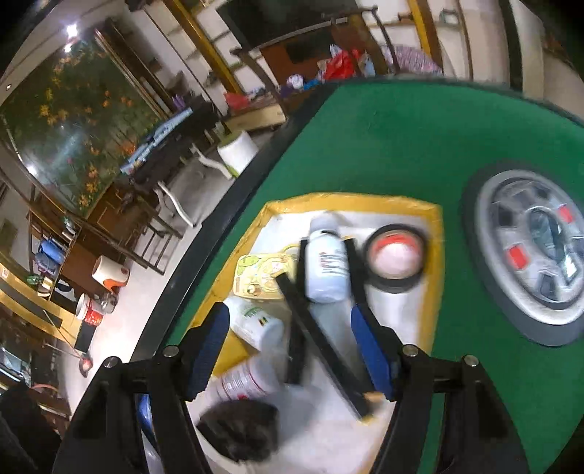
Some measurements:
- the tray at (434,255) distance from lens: 13.8 centimeters
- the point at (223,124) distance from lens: 225.0 centimeters
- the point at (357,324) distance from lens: 9.9 centimeters
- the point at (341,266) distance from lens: 17.3 centimeters
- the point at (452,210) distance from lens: 18.2 centimeters
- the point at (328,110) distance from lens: 39.5 centimeters
